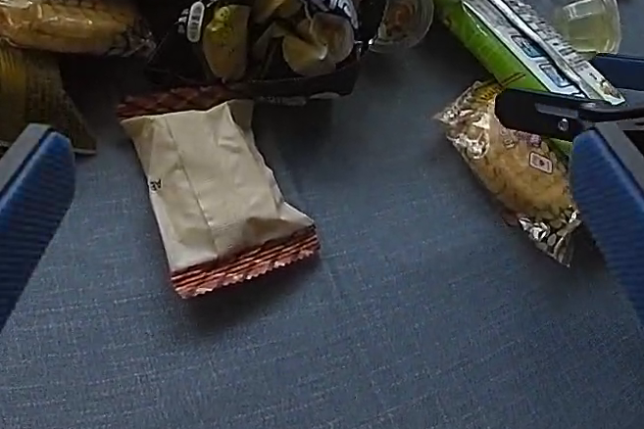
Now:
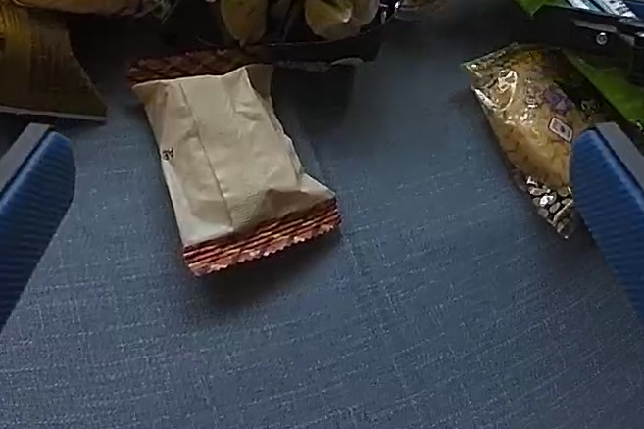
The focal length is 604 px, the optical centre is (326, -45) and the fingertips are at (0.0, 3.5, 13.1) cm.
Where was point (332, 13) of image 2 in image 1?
[309, 50]
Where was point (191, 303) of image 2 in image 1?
[179, 324]
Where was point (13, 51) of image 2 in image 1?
[8, 90]
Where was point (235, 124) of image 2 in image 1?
[218, 156]
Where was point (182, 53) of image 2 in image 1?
[167, 90]
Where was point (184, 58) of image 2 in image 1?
[169, 94]
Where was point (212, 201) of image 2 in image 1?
[196, 229]
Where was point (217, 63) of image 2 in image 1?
[200, 99]
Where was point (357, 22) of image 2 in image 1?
[333, 59]
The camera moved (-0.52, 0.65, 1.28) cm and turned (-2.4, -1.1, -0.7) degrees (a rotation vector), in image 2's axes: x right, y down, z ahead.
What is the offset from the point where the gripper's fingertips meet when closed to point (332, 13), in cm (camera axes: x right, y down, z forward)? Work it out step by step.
Match in image 1: (309, 50)
Lens distortion: too large to triangulate
Depth: about 23.2 cm
Right of the camera = (x - centre x) * depth / focal length = (332 - 326) * 23.2 / 604 = 0.2 cm
Down from the camera = (y - centre y) * depth / focal length = (13 - (-45)) * 23.2 / 604 = 2.2 cm
From the fingertips = (right, down, depth) - fingertips = (0.2, 2.2, 23.2) - (0.0, 3.5, 13.1) = (0.2, -1.3, 10.1) cm
Is that point where the fingertips would close? no
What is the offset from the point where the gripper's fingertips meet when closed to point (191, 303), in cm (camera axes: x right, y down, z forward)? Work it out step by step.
Match in image 1: (179, 324)
Lens distortion: too large to triangulate
Depth: about 17.1 cm
Right of the camera: about -4.4 cm
Down from the camera: about 11.4 cm
From the fingertips = (right, down, depth) - fingertips = (-4.4, 11.4, 17.1) - (0.0, 3.5, 13.1) = (-4.4, 7.9, 4.0) cm
Is that point where the fingertips would close? no
